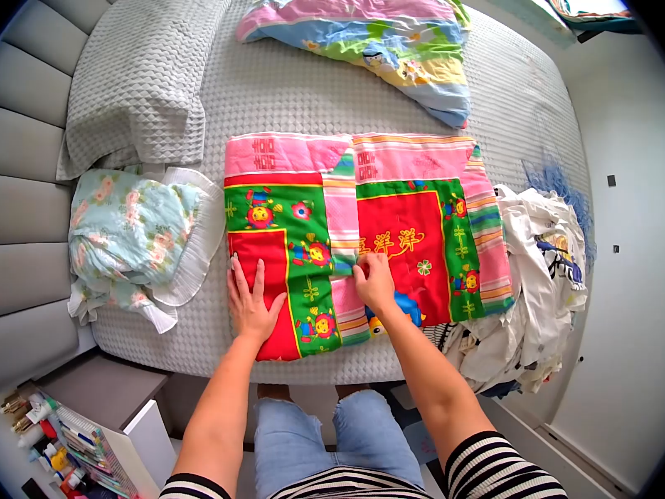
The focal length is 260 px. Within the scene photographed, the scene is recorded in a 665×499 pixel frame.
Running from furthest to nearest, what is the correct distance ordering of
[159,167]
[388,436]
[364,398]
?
1. [364,398]
2. [159,167]
3. [388,436]

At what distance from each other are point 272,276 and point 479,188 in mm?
546

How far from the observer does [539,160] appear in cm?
65.1

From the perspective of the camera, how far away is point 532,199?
1.768ft

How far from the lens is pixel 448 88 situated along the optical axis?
52.7cm

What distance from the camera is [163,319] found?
49.9cm

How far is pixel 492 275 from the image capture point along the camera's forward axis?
48.2 cm

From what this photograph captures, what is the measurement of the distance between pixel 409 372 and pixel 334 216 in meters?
0.33

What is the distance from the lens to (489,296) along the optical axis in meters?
0.49

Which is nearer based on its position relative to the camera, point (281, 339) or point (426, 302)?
point (281, 339)

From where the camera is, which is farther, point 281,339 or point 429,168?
point 429,168

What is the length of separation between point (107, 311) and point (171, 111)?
59.2 cm

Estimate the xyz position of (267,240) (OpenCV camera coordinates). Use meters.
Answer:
(-0.129, -0.018, 0.499)

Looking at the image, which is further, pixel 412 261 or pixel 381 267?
pixel 412 261

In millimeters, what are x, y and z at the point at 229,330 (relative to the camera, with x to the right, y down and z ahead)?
(-253, 198, 575)

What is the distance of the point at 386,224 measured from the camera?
1.877 feet

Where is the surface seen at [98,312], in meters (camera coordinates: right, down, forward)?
(-0.712, 0.184, 0.518)

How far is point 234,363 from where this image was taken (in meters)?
0.39

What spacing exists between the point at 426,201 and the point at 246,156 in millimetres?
412

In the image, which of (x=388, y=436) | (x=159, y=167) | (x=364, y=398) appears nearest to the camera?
(x=388, y=436)

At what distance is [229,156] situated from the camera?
0.47 m

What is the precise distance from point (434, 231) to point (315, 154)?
0.33 meters

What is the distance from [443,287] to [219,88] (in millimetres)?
771
